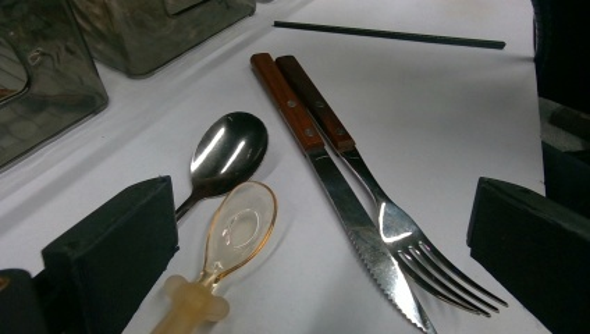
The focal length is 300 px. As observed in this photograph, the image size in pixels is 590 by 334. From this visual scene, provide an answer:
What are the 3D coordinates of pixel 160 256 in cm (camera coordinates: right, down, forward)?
(-3.4, 2.3, 7.6)

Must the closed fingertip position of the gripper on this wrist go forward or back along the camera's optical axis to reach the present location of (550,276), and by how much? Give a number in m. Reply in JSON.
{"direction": "back", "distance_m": 0.052}

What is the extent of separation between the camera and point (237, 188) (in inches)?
6.17

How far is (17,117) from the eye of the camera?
0.144 metres

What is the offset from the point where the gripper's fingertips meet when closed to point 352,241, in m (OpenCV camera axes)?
(0.018, 0.028, 0.032)

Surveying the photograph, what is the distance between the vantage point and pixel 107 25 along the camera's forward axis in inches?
7.17

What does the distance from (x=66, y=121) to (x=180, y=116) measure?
60 mm

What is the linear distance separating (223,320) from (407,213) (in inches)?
4.13

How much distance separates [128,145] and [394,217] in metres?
0.152

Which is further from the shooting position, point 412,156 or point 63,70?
point 412,156

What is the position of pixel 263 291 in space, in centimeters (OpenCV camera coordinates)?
(-1.3, 5.3, 12.9)

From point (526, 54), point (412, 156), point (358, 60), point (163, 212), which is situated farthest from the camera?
point (526, 54)

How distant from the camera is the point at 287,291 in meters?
0.131

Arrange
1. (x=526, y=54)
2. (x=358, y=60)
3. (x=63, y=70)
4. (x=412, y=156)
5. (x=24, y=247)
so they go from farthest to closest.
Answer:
(x=526, y=54) → (x=358, y=60) → (x=412, y=156) → (x=63, y=70) → (x=24, y=247)

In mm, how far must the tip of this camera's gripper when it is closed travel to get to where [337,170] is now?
59

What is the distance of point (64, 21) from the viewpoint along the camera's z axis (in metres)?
0.145

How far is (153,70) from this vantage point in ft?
0.693

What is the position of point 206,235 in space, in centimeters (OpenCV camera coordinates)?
(-4.2, 3.2, 14.3)

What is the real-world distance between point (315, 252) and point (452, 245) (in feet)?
0.238

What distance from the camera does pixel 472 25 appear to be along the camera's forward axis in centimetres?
33.9

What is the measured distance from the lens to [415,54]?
11.00 inches

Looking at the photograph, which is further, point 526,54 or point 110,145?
point 526,54

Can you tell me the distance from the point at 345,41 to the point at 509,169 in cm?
17.3

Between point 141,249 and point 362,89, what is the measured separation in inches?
7.99

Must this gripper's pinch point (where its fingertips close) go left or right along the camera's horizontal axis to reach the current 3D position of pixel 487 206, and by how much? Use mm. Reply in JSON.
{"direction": "right", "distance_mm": 39}

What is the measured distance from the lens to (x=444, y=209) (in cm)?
16.9

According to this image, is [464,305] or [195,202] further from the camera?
[195,202]
